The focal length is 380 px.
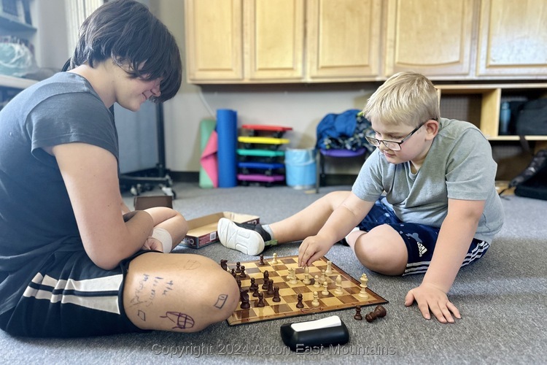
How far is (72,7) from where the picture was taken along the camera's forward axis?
243 cm

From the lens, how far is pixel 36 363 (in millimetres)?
704

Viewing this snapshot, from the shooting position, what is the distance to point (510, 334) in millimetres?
804

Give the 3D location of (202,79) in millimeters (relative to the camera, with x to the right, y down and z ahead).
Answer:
(-584, -848, 3145)

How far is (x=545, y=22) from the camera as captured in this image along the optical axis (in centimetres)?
260

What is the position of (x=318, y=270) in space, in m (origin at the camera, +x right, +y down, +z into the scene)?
(0.13, 0.26, 1.14)

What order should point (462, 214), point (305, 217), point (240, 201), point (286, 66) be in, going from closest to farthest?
point (462, 214) < point (305, 217) < point (240, 201) < point (286, 66)

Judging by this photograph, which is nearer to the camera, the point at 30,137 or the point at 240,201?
the point at 30,137

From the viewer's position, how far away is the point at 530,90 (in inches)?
113

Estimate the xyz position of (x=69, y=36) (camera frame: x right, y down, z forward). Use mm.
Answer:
(-1298, -931, 2438)

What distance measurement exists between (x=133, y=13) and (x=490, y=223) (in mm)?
1086

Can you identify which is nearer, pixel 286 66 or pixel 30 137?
pixel 30 137

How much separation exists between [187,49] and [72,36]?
94cm

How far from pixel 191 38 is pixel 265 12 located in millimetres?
649

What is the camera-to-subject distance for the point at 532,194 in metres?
2.46

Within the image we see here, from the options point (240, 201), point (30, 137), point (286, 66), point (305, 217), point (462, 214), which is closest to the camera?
point (30, 137)

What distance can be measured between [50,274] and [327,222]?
71 centimetres

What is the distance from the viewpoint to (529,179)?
8.42 ft

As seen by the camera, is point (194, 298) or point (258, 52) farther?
point (258, 52)

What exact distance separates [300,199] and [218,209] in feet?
1.92

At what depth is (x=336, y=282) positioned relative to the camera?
101 cm

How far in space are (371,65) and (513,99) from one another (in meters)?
1.13

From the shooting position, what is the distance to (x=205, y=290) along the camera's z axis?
2.36 feet
